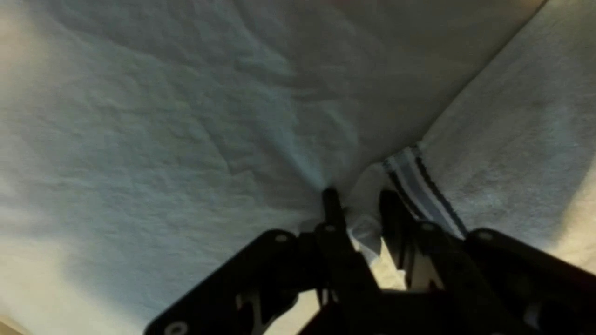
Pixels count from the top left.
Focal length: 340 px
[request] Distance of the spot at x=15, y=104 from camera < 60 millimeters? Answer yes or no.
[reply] no
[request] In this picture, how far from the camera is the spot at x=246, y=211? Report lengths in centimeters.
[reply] Depth: 15.9 centimeters.
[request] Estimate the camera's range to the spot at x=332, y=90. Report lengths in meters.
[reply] Approximately 0.143 meters.
